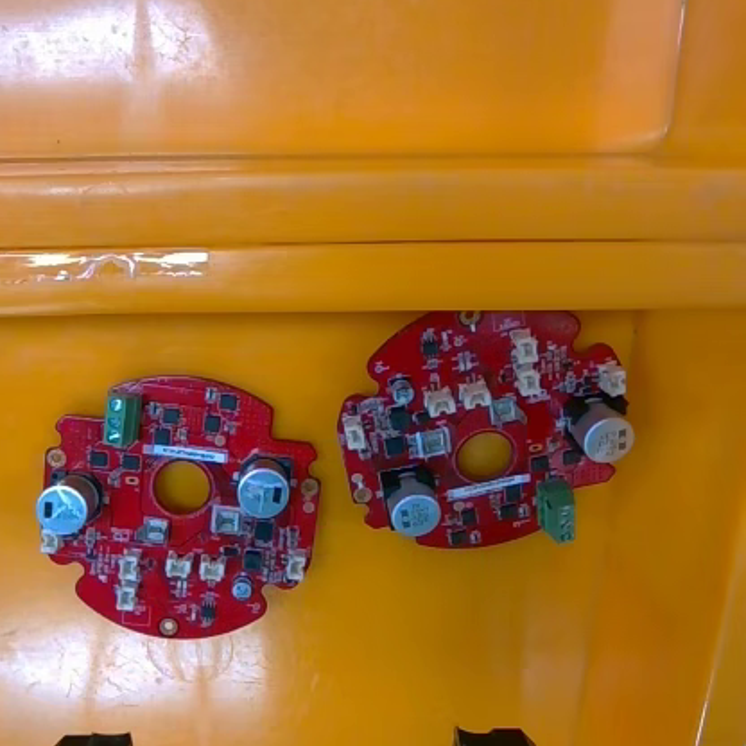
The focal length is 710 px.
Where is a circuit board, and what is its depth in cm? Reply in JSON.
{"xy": [131, 560], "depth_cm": 23.6}
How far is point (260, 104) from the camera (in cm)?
20.4
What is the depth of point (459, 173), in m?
0.151
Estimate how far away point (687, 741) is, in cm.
20.3
